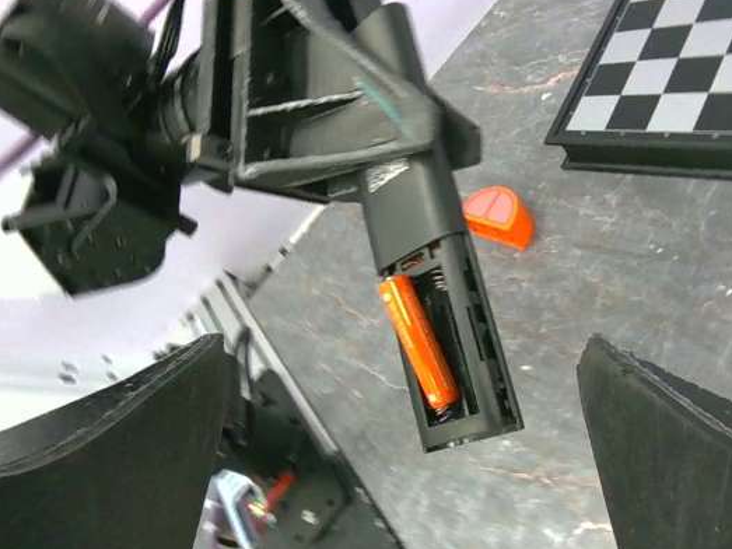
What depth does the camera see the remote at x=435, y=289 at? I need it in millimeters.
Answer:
188 millimeters from the camera.
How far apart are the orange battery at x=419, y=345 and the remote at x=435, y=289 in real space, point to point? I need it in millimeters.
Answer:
Best guess: 18 millimeters.
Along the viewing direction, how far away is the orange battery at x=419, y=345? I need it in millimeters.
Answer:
I'd say 186 millimeters.
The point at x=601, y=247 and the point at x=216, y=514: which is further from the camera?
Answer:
The point at x=216, y=514 is further away.
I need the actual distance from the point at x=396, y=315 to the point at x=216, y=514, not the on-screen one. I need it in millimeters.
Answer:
My estimate is 488 millimeters.
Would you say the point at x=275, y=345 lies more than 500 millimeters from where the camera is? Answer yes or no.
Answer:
Yes
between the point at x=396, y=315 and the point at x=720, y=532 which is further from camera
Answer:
Probably the point at x=396, y=315.
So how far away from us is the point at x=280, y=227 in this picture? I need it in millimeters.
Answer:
Estimated at 825 millimeters.
